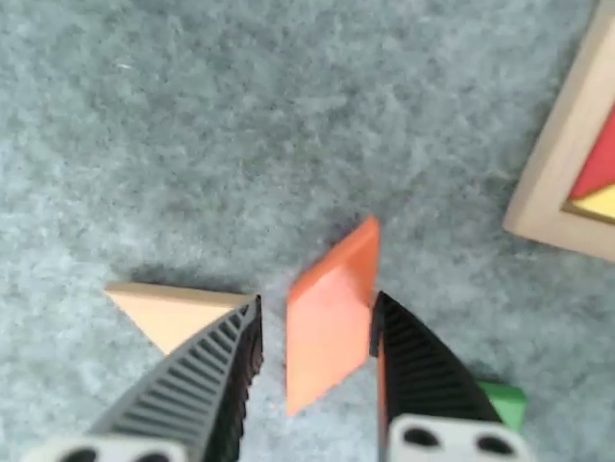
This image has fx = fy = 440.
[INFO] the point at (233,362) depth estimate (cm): 9.5
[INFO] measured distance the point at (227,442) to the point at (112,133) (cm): 7.9
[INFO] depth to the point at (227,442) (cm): 8.6
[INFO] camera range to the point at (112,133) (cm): 11.3
